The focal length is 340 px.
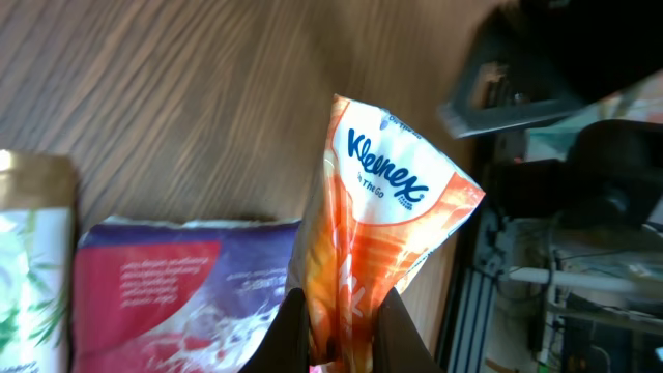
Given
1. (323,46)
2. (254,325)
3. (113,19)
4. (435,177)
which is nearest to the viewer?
(435,177)

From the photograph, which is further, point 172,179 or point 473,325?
point 473,325

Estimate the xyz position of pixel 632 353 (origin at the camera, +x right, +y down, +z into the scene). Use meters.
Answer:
(1.977, 1.099, 2.203)

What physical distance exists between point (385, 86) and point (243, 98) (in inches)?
5.79

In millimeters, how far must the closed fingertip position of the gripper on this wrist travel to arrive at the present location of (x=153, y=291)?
106

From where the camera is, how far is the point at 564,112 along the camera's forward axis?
151mm

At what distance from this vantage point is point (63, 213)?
6.30 inches

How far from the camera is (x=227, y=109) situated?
24.3cm

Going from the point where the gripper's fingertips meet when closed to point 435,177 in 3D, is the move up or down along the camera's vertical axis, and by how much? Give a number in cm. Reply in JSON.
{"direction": "up", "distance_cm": 3.6}

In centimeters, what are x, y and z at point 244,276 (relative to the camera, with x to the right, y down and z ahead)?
(-4.8, 4.8, 18.2)

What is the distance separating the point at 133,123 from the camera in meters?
0.209

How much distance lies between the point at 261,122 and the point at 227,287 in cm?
13.0

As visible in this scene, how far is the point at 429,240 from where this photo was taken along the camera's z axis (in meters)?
0.080

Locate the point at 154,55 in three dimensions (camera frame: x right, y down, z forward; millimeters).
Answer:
(-116, -86, 219)

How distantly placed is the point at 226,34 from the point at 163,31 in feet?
0.141

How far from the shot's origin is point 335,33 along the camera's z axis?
302mm

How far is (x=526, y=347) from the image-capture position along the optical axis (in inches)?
89.06

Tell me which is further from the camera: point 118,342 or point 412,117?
point 412,117

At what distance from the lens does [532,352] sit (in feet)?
7.540

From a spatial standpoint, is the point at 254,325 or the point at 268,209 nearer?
the point at 254,325

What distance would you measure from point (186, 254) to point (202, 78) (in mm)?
129

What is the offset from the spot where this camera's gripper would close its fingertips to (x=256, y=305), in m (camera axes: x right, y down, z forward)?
(-0.040, 0.030, 0.087)

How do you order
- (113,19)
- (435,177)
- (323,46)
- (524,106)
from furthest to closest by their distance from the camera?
(323,46) > (113,19) > (524,106) > (435,177)

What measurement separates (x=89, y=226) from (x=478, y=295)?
0.358m

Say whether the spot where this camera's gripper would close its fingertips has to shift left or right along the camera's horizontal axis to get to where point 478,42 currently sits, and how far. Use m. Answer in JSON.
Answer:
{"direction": "right", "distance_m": 0.065}

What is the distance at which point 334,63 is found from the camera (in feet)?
0.979

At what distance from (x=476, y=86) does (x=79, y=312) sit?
0.661 feet
